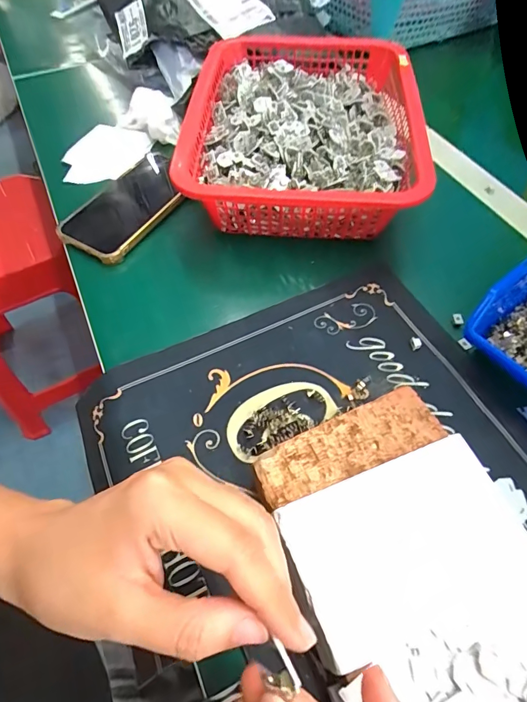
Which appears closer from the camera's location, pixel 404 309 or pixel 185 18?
pixel 404 309

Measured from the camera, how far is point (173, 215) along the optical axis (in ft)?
1.336

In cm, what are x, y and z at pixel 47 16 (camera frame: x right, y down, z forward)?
(-39.7, -61.6, 74.6)

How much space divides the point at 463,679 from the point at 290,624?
8.6 cm

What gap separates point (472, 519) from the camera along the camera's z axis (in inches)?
8.30

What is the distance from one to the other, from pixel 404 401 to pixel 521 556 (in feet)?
0.310

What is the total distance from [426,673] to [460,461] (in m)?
0.101

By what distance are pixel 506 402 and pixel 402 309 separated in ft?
0.341

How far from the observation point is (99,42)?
0.601 meters

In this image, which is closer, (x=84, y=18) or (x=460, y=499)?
(x=460, y=499)

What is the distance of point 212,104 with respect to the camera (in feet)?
1.344

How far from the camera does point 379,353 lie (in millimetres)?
315

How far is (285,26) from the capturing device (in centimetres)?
50.7

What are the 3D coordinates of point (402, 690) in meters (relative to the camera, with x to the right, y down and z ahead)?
(0.059, 0.144, 0.172)

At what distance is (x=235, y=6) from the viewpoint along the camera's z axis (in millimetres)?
491

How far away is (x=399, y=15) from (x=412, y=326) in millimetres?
499

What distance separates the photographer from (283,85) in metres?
0.425

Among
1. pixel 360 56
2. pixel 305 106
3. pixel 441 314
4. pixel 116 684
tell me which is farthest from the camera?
pixel 360 56

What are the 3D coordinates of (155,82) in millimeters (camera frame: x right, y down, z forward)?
(-142, -352, 530)

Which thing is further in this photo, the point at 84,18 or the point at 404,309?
the point at 84,18

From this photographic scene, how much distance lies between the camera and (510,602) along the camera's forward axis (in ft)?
0.621

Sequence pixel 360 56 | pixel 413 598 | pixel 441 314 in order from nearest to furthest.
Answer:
pixel 413 598
pixel 441 314
pixel 360 56

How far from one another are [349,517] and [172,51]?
1.790ft
